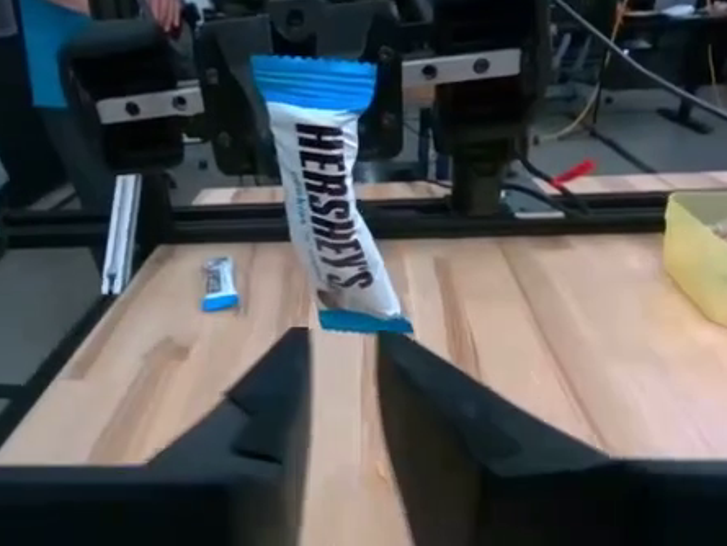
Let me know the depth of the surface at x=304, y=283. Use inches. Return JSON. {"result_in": 19.9}
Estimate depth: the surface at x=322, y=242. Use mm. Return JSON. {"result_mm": 146}
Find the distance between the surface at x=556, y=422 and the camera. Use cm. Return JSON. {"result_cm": 34.3}
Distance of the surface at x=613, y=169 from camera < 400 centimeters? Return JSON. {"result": true}
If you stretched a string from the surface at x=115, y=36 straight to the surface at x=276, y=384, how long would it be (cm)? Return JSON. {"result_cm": 17.4}
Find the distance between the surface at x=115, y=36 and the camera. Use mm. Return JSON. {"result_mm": 190}
